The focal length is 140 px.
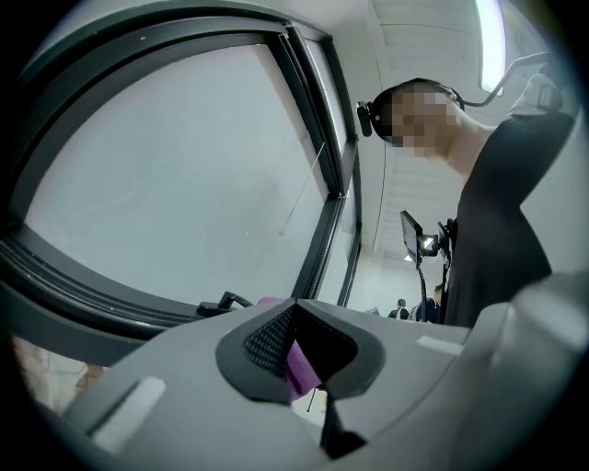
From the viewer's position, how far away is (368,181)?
1.744 metres

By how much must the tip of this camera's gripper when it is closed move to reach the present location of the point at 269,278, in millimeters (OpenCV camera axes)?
(-101, 104, 376)

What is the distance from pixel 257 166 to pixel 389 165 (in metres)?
1.759

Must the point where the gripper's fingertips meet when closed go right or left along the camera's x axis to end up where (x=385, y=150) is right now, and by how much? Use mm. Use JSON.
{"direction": "right", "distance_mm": 1013}

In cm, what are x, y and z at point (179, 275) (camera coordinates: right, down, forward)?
(-22.1, 7.8, 21.5)

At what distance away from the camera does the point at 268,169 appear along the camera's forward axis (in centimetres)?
40.0

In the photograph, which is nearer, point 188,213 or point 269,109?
point 188,213

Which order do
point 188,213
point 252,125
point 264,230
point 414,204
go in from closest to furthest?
point 188,213 → point 252,125 → point 264,230 → point 414,204

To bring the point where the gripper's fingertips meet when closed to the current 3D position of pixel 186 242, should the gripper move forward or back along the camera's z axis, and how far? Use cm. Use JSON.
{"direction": "forward", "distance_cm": 11.8}

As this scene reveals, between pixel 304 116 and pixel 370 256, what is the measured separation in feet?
11.525

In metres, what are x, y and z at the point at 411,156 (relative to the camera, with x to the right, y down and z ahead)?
(1.358, -0.909, 1.201)

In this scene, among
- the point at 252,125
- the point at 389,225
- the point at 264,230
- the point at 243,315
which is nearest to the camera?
the point at 243,315

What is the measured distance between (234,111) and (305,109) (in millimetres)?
332

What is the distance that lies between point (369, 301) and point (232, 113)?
11.969 feet

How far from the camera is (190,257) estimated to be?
0.780 feet

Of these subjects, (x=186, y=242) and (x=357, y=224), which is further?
(x=357, y=224)

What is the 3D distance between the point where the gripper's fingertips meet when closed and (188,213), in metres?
0.258

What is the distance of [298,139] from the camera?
1.641 ft

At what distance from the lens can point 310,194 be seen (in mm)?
670

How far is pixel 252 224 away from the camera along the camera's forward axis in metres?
0.384

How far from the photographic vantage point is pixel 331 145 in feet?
1.816

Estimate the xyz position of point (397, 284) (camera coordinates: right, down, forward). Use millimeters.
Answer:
(2427, 1184, 2759)

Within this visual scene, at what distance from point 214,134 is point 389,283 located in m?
3.806

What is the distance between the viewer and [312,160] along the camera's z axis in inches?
24.72

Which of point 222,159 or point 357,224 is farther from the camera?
point 357,224

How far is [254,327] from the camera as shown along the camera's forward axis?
0.066 meters

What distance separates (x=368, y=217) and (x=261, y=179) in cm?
252.0
